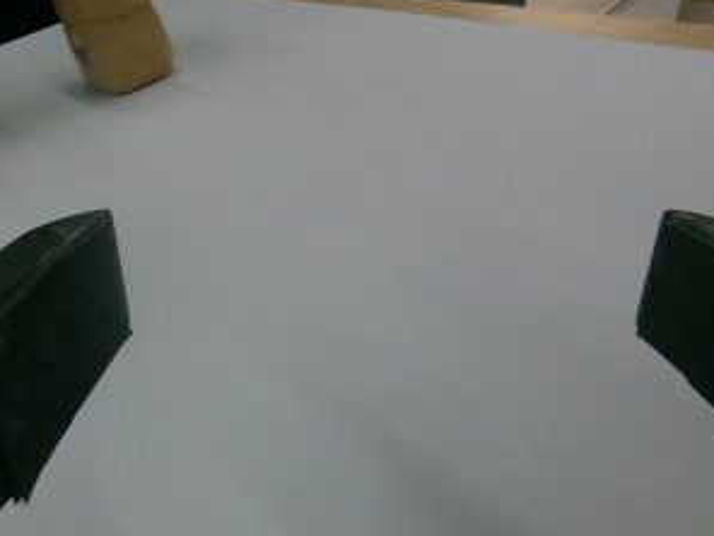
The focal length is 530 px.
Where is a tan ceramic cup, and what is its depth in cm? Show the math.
Position in the image: (119, 42)
Endpoints: (71, 46), (154, 13)
Span in pixels = √((154 − 71)² + (46 − 13)²) = 89 px
Actual span ≈ 6.9 cm
Depth = focal length × actual span / span in pixels = 530 × 6.9 / 89 = 41.1 cm
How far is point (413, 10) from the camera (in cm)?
52.4
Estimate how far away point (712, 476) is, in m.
0.143
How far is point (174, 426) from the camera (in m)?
0.181
